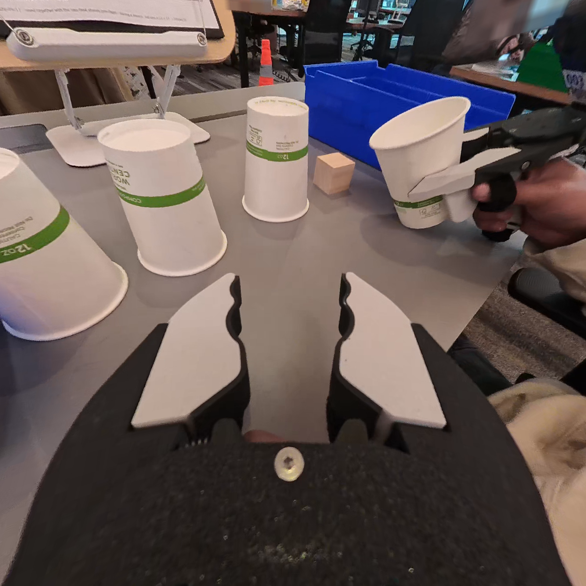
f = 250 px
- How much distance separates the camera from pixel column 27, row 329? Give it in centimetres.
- 18.2cm
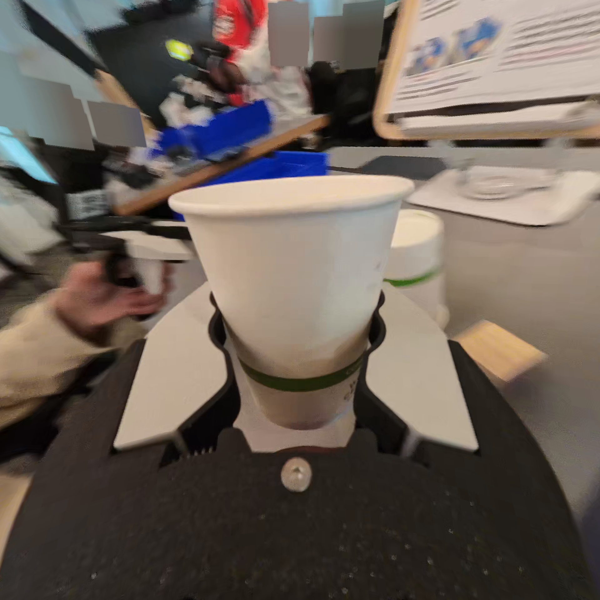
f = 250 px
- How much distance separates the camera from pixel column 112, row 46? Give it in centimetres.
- 274.8cm
